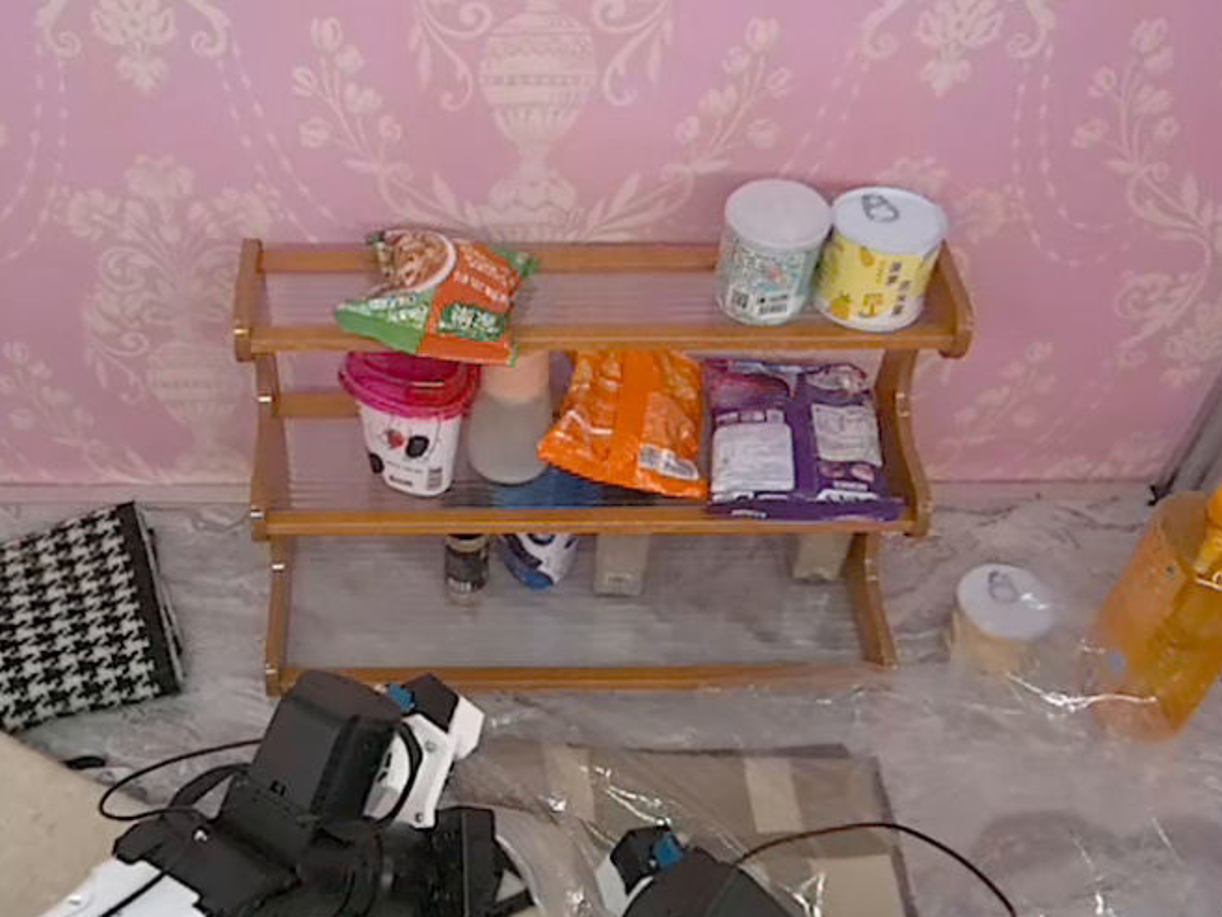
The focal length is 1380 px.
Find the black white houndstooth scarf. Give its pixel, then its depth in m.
(60, 622), 1.086 m
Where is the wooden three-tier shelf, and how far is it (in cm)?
(408, 391), 95.2 cm
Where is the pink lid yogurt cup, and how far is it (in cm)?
(408, 406), 94.1 cm
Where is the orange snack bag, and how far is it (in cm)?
(627, 417), 102.2 cm
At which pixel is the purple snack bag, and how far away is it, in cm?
(795, 438), 101.5 cm
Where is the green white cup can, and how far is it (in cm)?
(770, 278), 90.0 cm
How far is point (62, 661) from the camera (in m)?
1.068
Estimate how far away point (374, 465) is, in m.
1.015
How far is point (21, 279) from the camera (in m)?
1.085
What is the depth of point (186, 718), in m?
1.081
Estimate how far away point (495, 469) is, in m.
1.019
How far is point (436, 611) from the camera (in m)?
1.146
